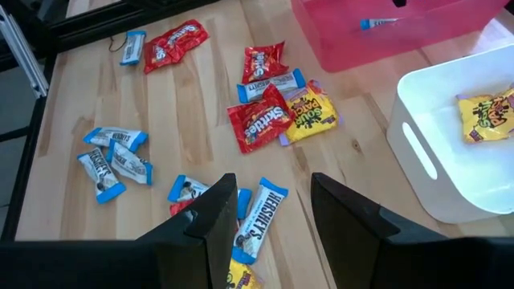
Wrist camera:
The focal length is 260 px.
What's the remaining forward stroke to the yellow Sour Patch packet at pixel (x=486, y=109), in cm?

Looks like 17.3 cm.

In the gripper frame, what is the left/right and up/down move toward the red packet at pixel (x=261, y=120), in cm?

It's 0.3 cm left and 3.2 cm down.

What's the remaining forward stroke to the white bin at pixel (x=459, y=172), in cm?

Looks like 14.5 cm.

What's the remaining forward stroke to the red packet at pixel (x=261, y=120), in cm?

Looks like 22.2 cm.

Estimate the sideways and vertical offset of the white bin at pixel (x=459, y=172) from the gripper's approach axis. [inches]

Shift 8.0 in right and 2.7 in down.

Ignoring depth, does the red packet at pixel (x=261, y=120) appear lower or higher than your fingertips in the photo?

In the photo, the red packet at pixel (x=261, y=120) appears higher than the fingertips.

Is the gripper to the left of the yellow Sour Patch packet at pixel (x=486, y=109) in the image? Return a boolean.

true

